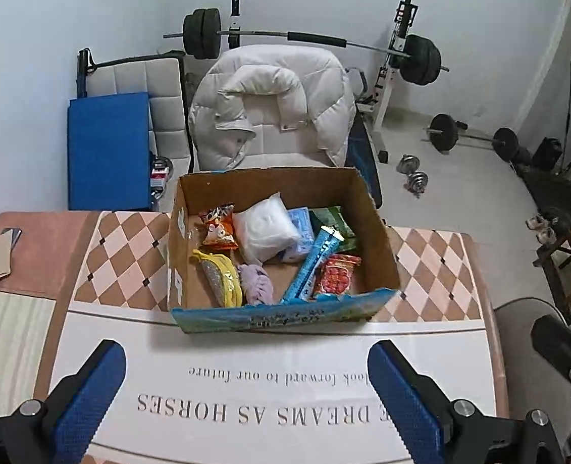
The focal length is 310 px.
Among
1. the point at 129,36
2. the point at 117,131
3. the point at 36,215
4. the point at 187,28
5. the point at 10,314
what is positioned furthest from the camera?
the point at 187,28

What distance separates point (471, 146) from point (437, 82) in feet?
2.237

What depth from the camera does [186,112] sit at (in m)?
1.060

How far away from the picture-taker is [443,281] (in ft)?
1.950

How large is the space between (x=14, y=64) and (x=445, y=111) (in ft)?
9.175

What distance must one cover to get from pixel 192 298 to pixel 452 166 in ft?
7.313

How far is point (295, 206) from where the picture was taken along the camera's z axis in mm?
626

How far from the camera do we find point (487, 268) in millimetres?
1556

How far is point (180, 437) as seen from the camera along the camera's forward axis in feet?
1.220

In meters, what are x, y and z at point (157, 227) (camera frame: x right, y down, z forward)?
(-0.259, -0.010, 0.592)

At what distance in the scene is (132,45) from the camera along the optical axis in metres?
1.224

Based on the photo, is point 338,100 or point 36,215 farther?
point 338,100

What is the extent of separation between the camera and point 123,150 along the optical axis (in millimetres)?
932

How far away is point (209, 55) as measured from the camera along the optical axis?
1545 mm

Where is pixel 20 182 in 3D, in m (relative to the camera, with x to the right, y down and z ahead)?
(-0.754, -0.163, 0.648)

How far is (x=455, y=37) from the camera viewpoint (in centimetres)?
170.5

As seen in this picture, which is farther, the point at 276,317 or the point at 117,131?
the point at 117,131

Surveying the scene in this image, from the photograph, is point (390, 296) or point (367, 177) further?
point (367, 177)

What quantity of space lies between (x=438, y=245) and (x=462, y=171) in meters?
1.829

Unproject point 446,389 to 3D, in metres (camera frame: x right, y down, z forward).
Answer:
(0.304, 0.276, 0.460)

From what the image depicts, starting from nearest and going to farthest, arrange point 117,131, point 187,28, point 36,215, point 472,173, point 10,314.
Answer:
1. point 10,314
2. point 36,215
3. point 117,131
4. point 187,28
5. point 472,173

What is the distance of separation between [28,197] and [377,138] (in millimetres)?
2045

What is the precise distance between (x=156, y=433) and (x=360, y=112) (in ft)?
7.381
